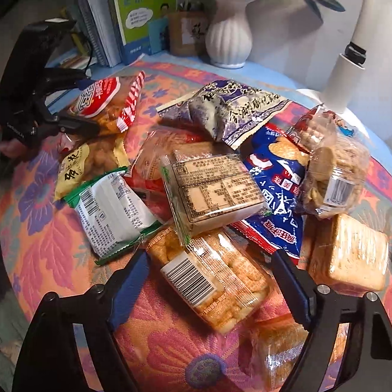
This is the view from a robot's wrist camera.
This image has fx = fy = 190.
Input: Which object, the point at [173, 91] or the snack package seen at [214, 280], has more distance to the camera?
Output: The point at [173, 91], by depth.
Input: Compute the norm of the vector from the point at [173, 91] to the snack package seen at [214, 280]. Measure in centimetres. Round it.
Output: Straight line: 26 cm.
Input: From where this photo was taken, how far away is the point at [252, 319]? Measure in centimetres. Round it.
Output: Approximately 11 cm.
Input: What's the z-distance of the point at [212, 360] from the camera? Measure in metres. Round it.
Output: The camera is 0.10 m from the point at [212, 360].
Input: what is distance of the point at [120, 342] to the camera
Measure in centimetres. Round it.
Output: 11 cm, roughly.
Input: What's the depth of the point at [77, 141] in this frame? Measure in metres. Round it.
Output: About 0.18 m.
